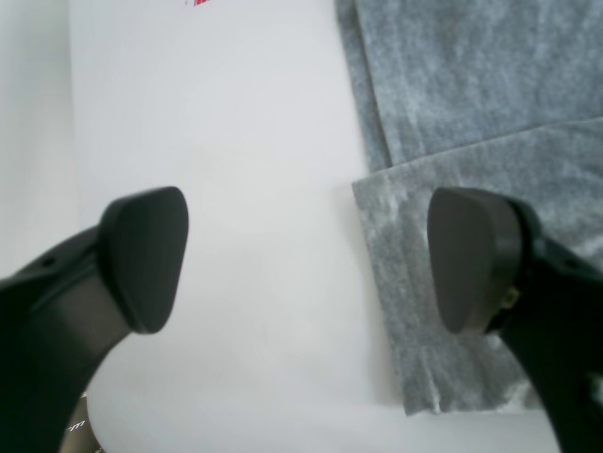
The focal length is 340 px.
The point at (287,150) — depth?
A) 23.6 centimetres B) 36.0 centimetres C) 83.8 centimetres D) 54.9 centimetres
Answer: A)
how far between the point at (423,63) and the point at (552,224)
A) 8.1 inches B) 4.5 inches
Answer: B)
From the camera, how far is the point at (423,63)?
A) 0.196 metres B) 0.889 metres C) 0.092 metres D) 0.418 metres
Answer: A)
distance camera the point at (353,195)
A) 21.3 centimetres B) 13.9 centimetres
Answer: A)
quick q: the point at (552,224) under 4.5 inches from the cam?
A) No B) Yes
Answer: A)
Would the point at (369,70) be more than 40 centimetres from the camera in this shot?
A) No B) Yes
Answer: A)
